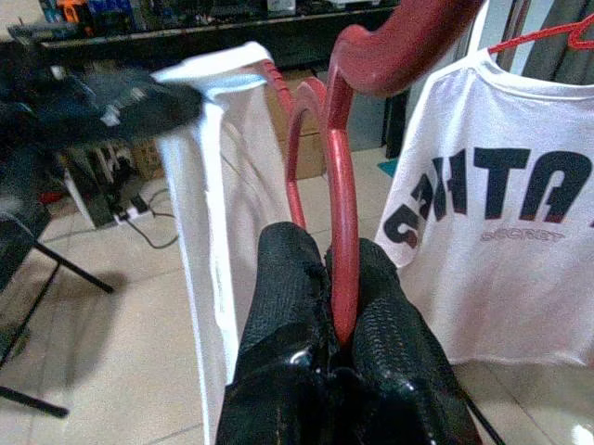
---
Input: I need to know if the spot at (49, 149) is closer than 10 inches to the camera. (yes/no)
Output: Yes.
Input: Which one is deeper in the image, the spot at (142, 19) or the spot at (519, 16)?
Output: I think the spot at (142, 19).
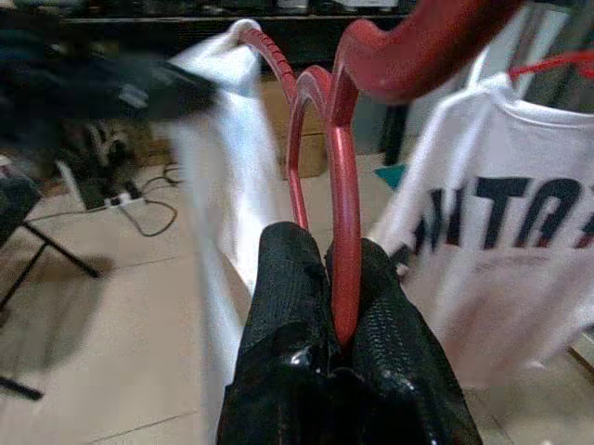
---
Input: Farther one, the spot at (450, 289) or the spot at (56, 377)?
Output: The spot at (56, 377) is deeper.
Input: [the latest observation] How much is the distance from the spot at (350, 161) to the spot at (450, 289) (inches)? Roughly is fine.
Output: I get 22 inches.
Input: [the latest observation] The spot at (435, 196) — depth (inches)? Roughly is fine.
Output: 19 inches.
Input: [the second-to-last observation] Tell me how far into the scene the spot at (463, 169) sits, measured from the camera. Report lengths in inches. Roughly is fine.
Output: Somewhere near 20 inches.
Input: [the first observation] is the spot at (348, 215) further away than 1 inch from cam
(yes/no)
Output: Yes.
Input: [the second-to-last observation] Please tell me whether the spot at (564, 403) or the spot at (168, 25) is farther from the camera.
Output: My answer is the spot at (168, 25).
